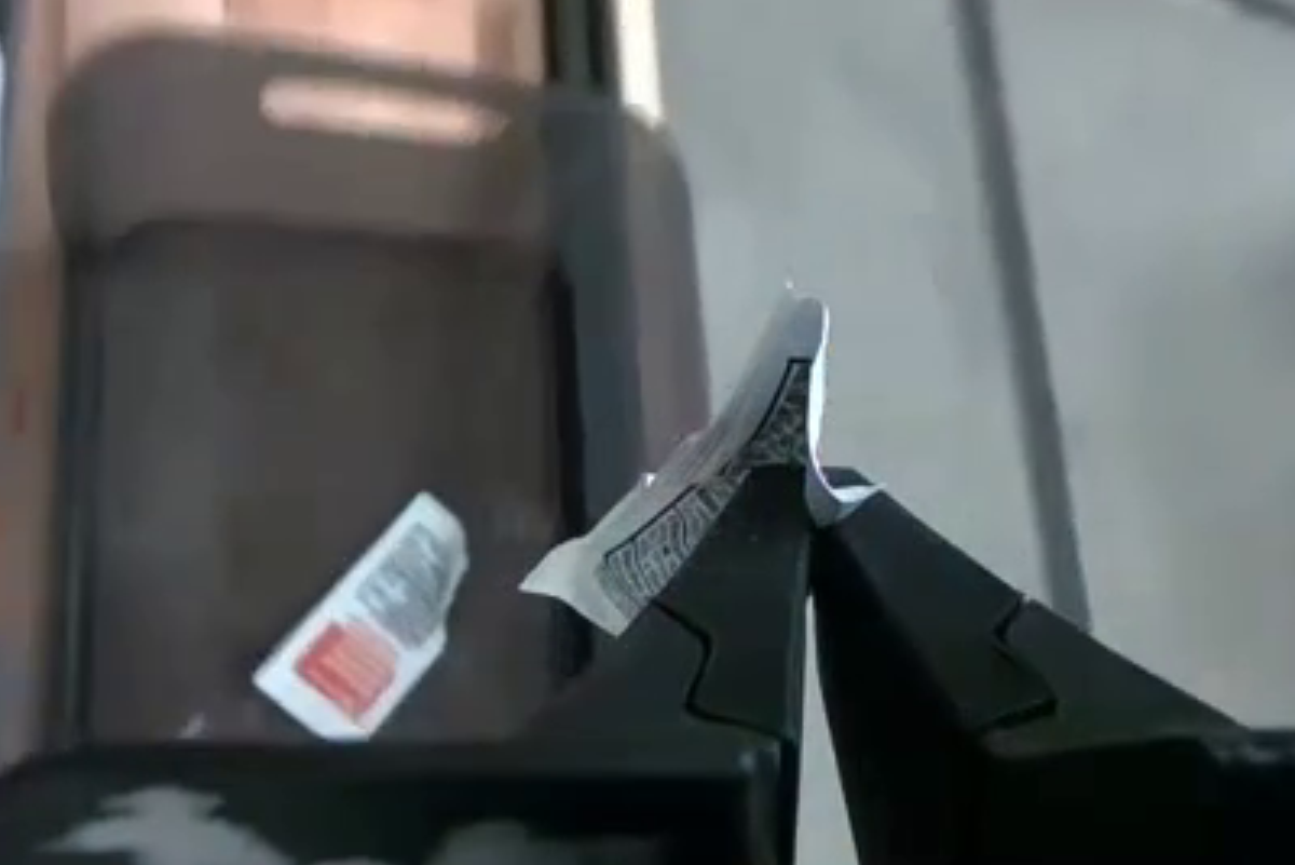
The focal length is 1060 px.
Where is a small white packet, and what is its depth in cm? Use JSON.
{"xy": [360, 646], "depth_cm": 27.5}
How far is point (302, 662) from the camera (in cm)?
26.7
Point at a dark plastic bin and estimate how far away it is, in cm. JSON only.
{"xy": [383, 312], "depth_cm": 30.0}
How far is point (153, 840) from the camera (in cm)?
3.3
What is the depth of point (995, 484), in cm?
163.3
